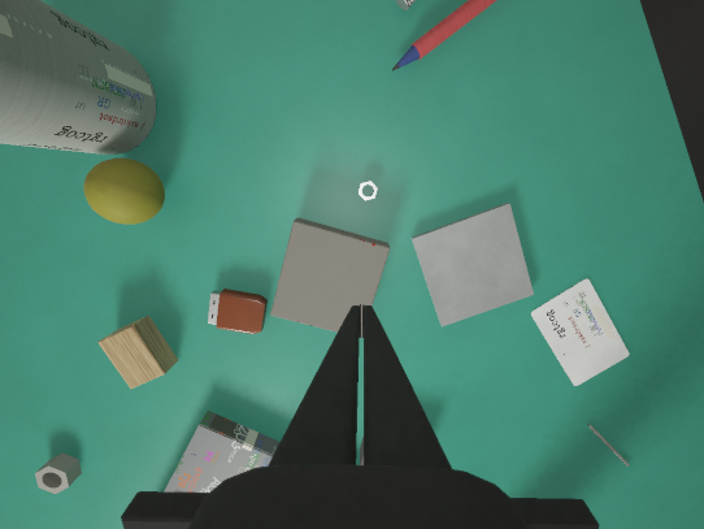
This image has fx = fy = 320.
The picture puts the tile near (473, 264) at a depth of 24.5 cm.
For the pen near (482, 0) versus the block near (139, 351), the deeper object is the block.
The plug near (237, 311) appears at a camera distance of 25.1 cm.
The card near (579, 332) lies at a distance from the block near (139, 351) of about 35.6 cm.
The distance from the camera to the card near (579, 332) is 26.6 cm.
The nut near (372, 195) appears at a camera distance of 23.1 cm.
